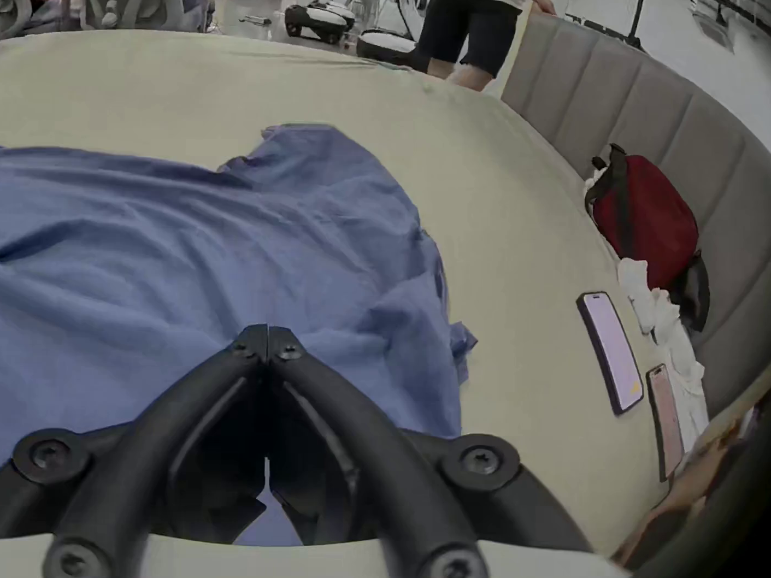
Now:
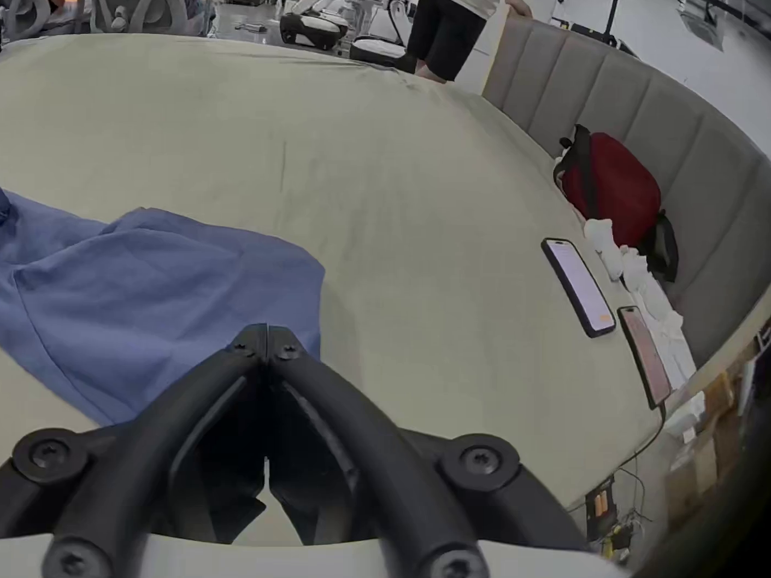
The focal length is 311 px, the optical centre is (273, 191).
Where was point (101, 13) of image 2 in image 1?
[92, 9]
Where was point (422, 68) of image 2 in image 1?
[440, 68]
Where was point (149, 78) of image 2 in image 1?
[130, 84]
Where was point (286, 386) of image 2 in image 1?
on the gripper
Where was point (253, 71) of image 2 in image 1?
[249, 73]
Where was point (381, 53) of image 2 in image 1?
[390, 47]
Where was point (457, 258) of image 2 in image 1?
[488, 332]
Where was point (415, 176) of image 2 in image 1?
[440, 213]
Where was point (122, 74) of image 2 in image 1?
[100, 79]
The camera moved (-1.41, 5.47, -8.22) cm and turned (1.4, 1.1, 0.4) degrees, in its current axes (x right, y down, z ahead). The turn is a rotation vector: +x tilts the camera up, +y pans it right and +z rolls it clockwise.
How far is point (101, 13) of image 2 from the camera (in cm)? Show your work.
In image 1: (92, 9)
Lens distortion: too large to triangulate
Depth by eye ~ 103.9 cm
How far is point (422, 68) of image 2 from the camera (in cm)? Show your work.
In image 1: (440, 68)
Lens distortion: too large to triangulate
Depth by eye ~ 130.2 cm
